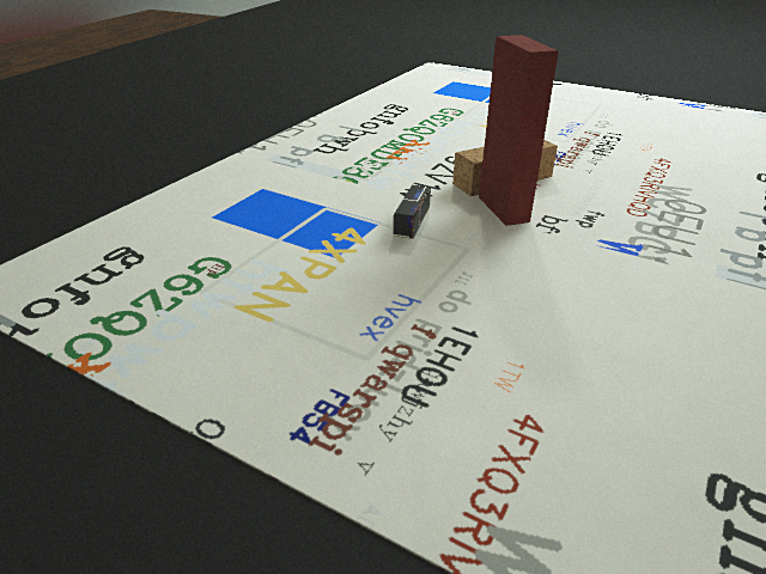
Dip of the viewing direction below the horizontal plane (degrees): 34 deg
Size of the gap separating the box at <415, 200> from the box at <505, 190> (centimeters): 4 cm
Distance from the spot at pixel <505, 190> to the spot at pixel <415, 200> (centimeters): 6 cm
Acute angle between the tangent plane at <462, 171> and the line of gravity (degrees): 0 deg
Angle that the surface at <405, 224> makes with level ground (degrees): 90 deg
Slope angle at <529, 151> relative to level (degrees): 90 deg
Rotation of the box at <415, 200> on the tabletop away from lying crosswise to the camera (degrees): 73 deg
